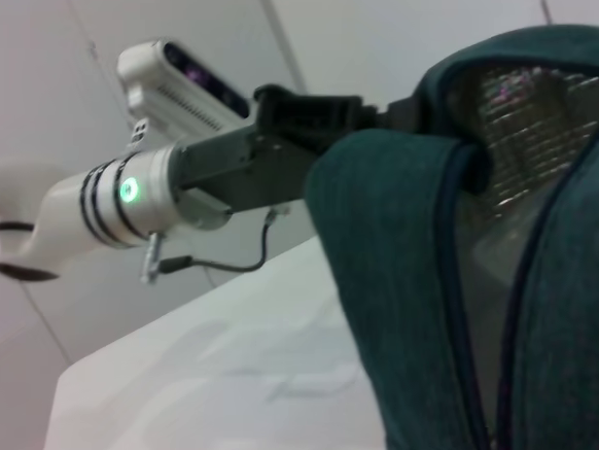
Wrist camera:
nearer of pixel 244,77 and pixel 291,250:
pixel 291,250
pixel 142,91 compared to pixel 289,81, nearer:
pixel 142,91
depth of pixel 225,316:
0.682 m
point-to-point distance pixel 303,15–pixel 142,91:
0.841 m
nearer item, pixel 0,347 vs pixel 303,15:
pixel 303,15
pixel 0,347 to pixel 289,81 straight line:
0.935 m
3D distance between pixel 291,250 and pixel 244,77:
0.746 m
